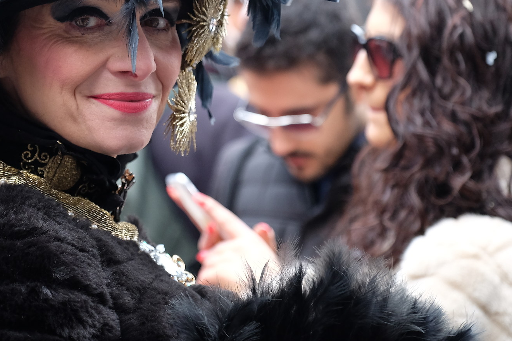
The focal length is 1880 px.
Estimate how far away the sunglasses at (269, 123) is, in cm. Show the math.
Endpoints: (235, 110), (343, 97)
Real size ≈ 15.9 cm
Size in pixels = √((343 - 235)² + (110 - 97)²) = 109 px
Distance = focal length · real size / size in pixels = 1880 · 15.9 / 109 = 274.2 cm
